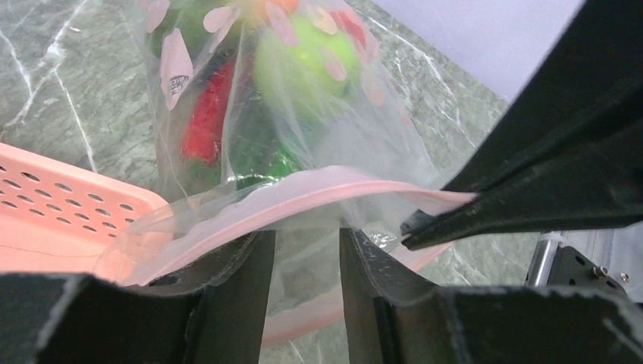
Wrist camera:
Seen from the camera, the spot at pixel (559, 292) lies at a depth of 3 cm.
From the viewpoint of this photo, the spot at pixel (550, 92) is 8 cm away.
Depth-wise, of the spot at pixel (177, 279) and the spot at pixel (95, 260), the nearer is the spot at pixel (177, 279).
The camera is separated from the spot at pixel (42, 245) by 20 cm.
